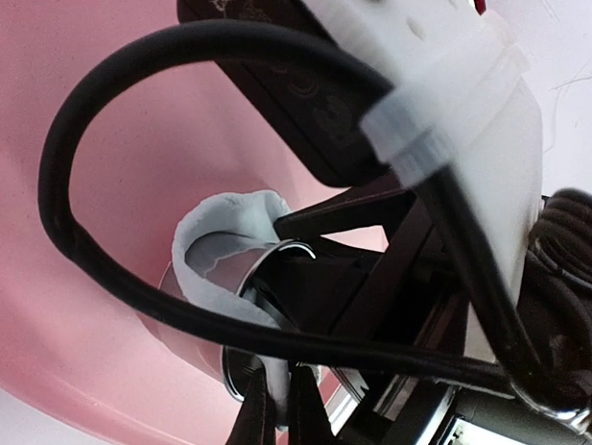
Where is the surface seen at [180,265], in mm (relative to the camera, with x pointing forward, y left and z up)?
(103, 38, -14)

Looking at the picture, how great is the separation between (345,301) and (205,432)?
13.0cm

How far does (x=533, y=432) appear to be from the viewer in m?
0.052

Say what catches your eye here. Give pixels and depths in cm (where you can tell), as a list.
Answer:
- dough (221, 217): 12.2 cm
- cable (110, 97)
- ring cutter (245, 270)

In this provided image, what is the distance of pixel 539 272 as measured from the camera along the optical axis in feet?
0.199

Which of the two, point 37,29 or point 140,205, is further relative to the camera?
point 140,205

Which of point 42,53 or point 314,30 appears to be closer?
point 314,30

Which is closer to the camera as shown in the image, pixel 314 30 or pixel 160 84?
pixel 314 30

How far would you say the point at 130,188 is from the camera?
3.86 inches

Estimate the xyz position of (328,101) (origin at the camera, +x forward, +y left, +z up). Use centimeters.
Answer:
(4.2, -0.4, 1.6)

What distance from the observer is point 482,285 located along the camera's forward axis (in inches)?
1.74

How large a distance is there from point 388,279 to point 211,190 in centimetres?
7.7

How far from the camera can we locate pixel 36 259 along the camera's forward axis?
0.077m

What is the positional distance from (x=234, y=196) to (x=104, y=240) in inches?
2.04

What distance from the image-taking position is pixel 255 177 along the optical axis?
5.51 inches

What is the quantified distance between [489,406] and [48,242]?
129mm

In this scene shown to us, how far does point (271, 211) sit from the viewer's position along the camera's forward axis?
13.9 centimetres

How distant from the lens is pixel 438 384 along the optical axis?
6.1 cm
